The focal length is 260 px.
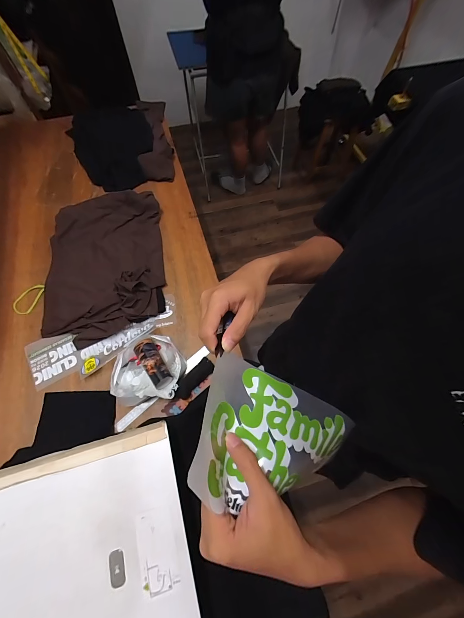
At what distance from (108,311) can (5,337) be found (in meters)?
0.32

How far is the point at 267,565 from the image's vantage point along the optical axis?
0.677ft

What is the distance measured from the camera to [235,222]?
79.69 inches

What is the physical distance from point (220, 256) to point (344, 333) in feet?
5.13

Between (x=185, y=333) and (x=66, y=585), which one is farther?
(x=185, y=333)

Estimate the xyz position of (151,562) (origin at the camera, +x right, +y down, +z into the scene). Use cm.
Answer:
(-13.9, 43.7, 44.0)

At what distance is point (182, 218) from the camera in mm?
999

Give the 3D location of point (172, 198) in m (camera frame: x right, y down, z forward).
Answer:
(-0.240, -0.445, 1.023)

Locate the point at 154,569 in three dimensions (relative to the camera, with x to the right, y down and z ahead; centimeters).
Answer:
(-13.2, 44.5, 43.6)

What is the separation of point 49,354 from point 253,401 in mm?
731

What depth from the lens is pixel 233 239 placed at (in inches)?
77.10

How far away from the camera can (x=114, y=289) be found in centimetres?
77.5

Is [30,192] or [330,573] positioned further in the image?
[30,192]

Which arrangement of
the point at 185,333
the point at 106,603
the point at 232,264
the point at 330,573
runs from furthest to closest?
the point at 232,264 > the point at 185,333 > the point at 106,603 > the point at 330,573

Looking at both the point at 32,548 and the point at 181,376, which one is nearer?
the point at 32,548

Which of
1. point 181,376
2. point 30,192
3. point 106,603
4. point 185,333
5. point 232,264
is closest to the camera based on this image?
point 106,603

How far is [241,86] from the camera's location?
1329mm

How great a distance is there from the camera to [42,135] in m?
1.13

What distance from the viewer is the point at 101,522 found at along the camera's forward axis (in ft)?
1.49

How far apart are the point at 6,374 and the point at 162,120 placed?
122.3 cm

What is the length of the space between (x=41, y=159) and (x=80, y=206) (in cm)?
40.4

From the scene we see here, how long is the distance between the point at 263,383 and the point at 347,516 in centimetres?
17.7

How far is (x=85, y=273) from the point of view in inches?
33.42
